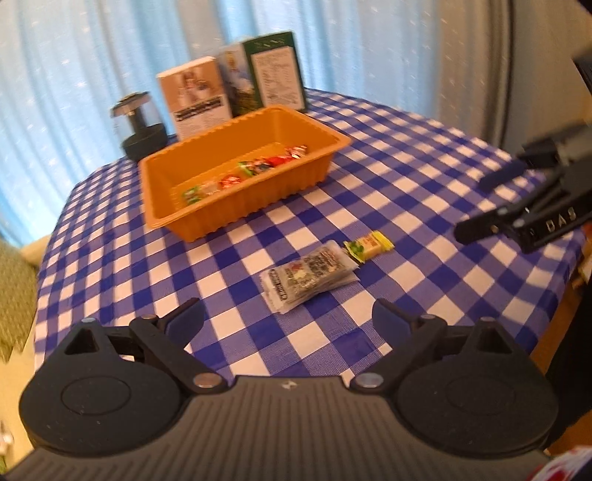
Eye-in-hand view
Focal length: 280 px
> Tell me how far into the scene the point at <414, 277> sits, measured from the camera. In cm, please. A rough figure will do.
25 centimetres
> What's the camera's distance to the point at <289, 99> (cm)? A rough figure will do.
57 centimetres
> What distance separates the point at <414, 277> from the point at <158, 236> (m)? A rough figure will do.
0.33 metres
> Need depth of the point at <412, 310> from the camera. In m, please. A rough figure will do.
0.22 metres
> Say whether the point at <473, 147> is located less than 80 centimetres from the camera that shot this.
Yes
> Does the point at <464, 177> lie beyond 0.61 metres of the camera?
No
